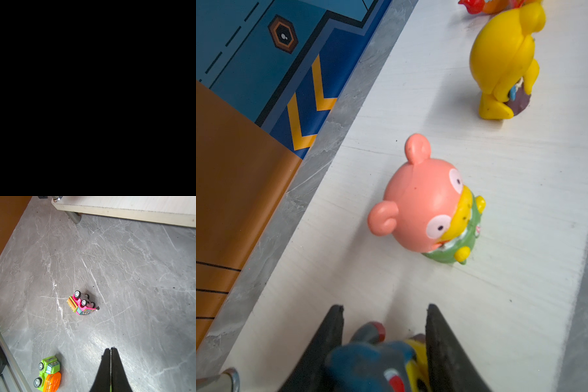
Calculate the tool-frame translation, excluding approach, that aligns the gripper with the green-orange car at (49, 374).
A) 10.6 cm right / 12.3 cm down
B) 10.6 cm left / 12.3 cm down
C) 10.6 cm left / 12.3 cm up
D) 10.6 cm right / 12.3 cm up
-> B) 10.6 cm left / 12.3 cm down
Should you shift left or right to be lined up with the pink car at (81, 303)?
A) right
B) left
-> B) left
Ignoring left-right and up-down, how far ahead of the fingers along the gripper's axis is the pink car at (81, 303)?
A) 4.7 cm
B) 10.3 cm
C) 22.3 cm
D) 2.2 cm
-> B) 10.3 cm
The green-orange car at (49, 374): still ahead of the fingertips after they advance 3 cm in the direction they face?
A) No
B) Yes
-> B) Yes
